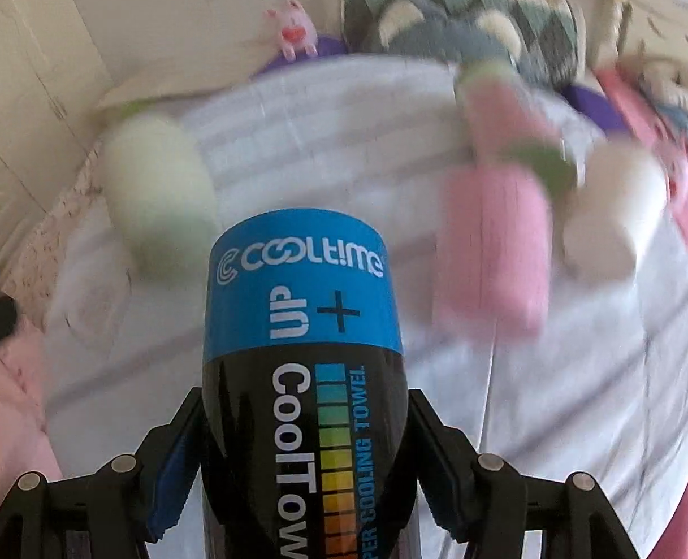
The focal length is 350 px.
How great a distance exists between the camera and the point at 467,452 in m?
0.079

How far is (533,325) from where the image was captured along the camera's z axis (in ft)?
0.432

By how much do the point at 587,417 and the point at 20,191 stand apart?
2.010 m

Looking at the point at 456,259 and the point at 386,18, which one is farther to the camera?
the point at 386,18

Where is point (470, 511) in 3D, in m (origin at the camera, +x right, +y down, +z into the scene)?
(0.030, 0.050, 0.061)

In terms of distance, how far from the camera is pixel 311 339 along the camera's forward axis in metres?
0.083

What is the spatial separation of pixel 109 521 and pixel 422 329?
165mm

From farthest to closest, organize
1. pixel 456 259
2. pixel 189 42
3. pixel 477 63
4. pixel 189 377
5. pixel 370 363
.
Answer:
pixel 189 42
pixel 477 63
pixel 189 377
pixel 456 259
pixel 370 363

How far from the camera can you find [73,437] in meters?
0.155

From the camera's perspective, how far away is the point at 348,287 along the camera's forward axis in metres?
0.093

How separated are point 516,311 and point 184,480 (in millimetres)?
133

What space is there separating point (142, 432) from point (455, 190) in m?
0.209

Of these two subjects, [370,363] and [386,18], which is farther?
[386,18]

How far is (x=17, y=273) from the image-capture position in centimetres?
86.8

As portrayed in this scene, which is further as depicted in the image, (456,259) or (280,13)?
(280,13)

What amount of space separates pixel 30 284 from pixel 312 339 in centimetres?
127.8

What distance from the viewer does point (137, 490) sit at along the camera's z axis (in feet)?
0.193

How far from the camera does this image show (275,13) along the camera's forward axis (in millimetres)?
677

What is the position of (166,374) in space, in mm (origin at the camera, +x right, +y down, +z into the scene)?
(-101, 54, 176)

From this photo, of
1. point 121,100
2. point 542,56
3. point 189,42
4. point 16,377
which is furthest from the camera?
point 189,42

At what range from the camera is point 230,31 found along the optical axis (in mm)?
1115

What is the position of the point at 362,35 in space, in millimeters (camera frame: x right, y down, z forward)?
(72, -693, 814)

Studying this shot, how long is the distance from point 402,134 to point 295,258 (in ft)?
0.763
